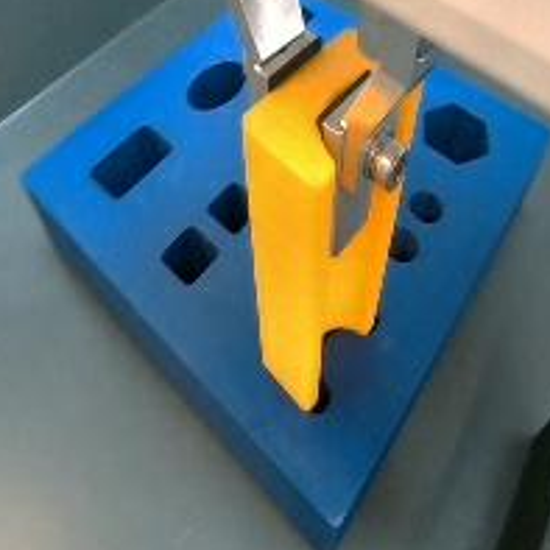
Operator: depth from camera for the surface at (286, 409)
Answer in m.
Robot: 0.186 m
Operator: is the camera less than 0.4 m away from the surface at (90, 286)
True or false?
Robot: true
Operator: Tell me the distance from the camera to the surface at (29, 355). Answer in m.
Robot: 0.258 m
